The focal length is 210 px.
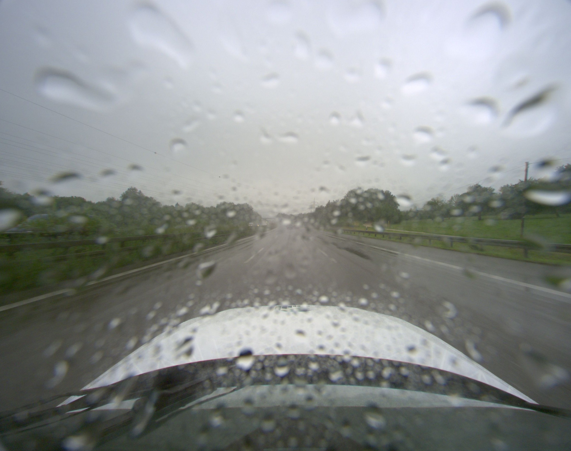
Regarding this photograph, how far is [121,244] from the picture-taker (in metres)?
9.29

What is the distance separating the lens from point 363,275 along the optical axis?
20.6ft

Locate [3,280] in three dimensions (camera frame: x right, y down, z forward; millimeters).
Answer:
(-6472, 1253, 4828)

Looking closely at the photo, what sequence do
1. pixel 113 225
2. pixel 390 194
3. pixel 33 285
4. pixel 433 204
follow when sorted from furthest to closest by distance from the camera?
1. pixel 390 194
2. pixel 433 204
3. pixel 113 225
4. pixel 33 285

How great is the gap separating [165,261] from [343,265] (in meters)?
7.82

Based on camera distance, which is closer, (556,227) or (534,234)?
(534,234)

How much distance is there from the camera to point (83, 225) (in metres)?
9.14

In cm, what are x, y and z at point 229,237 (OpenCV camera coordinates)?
(-645, 144, 2290)

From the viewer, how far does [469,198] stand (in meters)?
59.6

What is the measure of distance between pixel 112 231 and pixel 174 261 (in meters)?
3.13

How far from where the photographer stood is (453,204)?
219 ft

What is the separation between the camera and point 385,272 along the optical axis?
22.1 ft

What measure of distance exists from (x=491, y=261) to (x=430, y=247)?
5472mm

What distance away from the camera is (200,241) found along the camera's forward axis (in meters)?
15.4

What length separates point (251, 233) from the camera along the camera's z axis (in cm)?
3521

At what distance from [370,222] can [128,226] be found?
24313 mm

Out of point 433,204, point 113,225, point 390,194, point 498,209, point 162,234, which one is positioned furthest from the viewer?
point 390,194

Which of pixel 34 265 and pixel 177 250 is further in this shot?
pixel 177 250

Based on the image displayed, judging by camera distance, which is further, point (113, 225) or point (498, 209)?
point (498, 209)

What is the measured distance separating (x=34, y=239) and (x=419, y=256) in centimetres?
1484

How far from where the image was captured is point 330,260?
9080mm

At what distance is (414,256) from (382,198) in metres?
74.3

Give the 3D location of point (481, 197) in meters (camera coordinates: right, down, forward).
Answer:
(52.01, -7.17, 58.01)
